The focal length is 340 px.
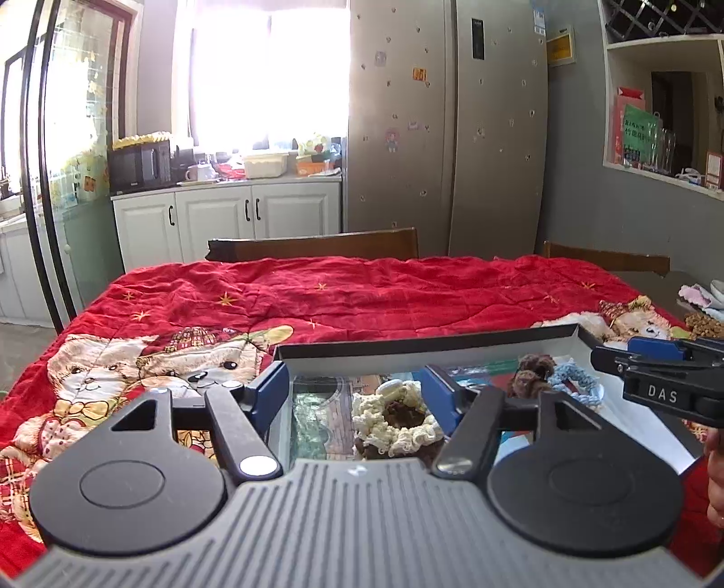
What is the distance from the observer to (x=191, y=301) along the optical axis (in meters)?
0.417

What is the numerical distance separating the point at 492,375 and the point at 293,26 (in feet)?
7.413

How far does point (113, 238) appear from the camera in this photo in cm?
170.8

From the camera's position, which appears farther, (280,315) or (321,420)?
(280,315)

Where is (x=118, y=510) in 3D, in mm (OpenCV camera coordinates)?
(-43, 40, 39)

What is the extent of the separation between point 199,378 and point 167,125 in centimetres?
214.3

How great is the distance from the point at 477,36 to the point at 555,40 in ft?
1.515

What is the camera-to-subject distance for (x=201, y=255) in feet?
5.637

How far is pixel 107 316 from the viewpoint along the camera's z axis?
374 millimetres

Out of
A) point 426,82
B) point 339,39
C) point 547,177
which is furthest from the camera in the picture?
point 339,39

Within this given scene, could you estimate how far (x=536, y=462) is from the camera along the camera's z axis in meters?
0.054

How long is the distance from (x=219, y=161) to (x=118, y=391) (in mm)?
1859

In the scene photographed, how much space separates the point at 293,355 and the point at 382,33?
1322 mm

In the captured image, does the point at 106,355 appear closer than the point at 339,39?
Yes

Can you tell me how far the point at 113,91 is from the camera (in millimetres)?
1463

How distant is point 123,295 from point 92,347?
0.138 m

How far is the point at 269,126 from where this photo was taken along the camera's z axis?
1.910 m

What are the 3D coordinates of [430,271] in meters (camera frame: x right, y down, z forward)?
(0.115, -0.025, 0.530)

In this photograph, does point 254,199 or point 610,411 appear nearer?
point 610,411

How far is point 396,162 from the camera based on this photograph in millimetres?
1283

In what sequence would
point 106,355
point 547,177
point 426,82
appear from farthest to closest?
point 547,177 → point 426,82 → point 106,355

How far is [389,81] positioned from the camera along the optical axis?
1.144 meters

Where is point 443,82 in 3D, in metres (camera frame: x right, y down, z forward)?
(0.344, -0.834, 1.155)
